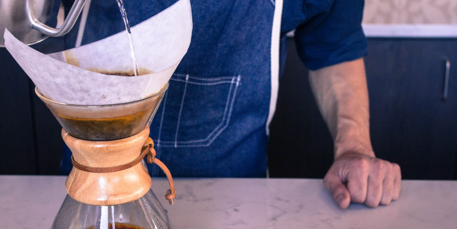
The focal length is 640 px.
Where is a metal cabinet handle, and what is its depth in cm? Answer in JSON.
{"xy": [446, 79], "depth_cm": 204.8}
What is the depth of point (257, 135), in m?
1.404
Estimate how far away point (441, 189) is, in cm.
114.5
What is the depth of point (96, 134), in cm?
86.1
